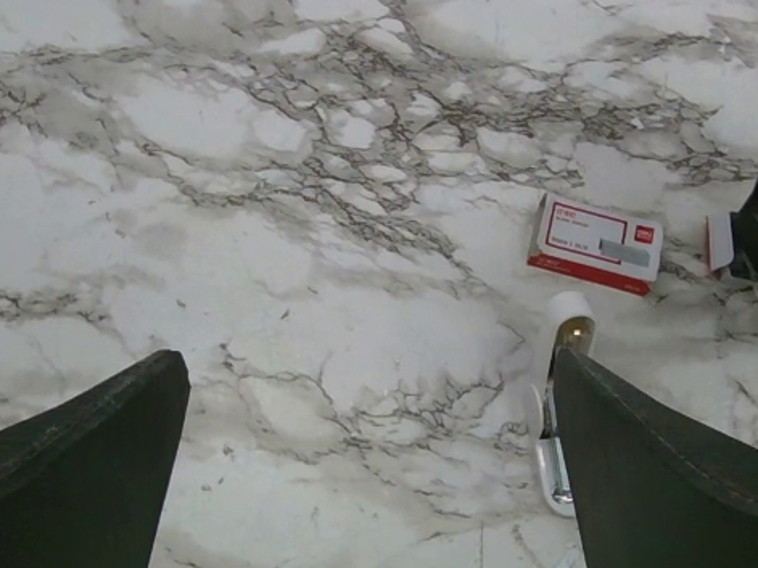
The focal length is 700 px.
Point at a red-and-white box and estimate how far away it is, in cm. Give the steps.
Location: (597, 246)
Opposite edges: (535, 229), (658, 261)
Size in pixels = √((658 − 535)² + (261 − 229)²) = 127 px
Real size ≈ 6.9 cm
Depth = focal length × real size / size in pixels = 700 × 6.9 / 127 = 38.0 cm
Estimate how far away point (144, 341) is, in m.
0.361
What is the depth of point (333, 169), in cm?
40.1
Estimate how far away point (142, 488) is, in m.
0.122
